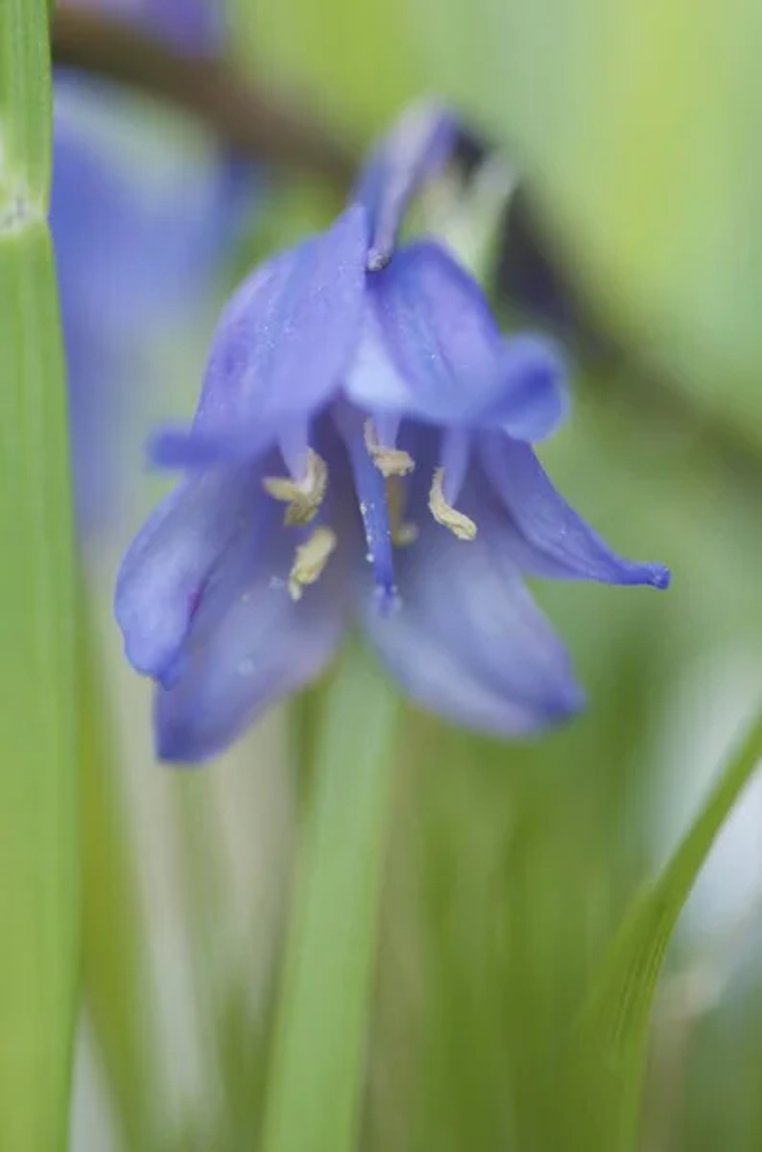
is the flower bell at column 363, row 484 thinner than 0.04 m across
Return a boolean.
True
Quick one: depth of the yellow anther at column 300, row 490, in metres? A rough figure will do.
Around 0.08 m.
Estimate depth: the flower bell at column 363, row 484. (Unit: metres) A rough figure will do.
Around 0.08 m.
